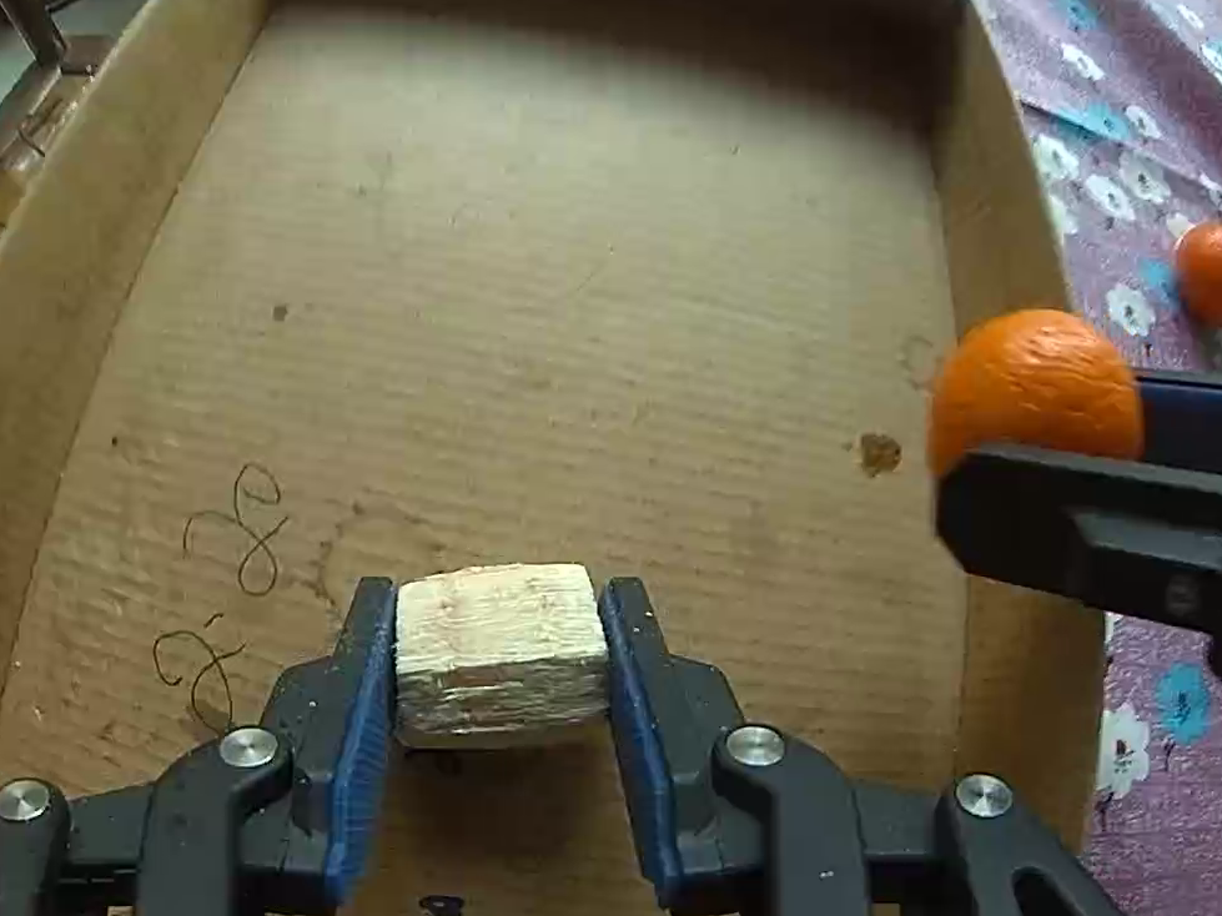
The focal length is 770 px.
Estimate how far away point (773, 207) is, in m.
0.17
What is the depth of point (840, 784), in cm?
6.8
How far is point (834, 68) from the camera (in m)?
0.20
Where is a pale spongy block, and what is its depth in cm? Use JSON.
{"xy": [501, 653], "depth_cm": 10.1}
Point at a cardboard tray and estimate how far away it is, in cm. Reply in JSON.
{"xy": [487, 209], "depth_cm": 16.8}
